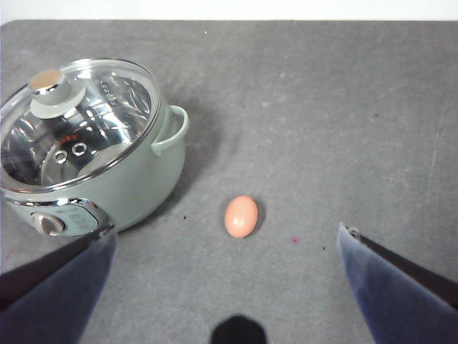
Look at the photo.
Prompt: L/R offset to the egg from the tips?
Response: The left/right displacement of the egg relative to the tool tip is 0.8 cm to the right.

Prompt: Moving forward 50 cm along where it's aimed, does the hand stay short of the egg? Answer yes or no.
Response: no

